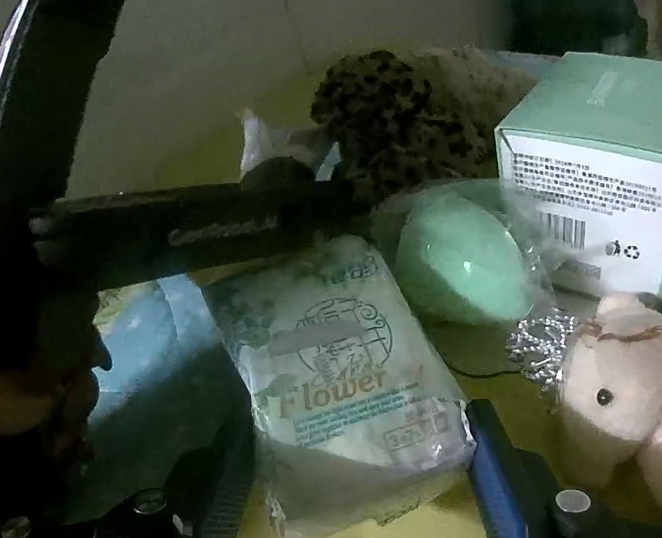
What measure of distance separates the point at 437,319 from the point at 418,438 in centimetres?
7.6

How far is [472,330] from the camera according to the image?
6.53 inches

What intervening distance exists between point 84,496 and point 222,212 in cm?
13.1

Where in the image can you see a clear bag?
[463,260]

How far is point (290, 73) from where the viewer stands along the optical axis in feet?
1.501

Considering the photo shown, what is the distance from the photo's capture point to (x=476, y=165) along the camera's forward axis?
20.0cm

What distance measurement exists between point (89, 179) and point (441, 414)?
1.069ft

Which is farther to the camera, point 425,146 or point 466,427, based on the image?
point 425,146

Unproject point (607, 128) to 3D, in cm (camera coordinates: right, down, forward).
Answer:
(8.4, -4.4, 12.4)

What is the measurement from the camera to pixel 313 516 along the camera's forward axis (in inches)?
3.80

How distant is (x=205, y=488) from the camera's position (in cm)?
8.0

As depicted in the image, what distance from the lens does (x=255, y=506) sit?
0.140 meters

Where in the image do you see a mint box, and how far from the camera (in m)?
(598, 168), 0.125 m

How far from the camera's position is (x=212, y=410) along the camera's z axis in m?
0.175

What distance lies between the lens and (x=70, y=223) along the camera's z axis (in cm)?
9.6

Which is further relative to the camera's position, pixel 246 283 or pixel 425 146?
pixel 425 146

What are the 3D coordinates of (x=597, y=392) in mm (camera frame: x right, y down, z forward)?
(68, 31, 105)

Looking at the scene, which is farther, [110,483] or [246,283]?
[110,483]

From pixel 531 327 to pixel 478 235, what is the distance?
32 millimetres
